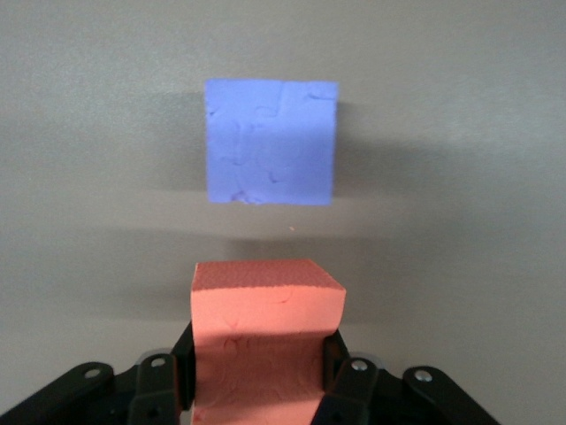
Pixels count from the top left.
> Which is farther out, the purple-blue cube at (270, 127) or the block at (263, 314)?
The purple-blue cube
> Measure the width of the purple-blue cube at (270, 127) from the image.
6.1 cm
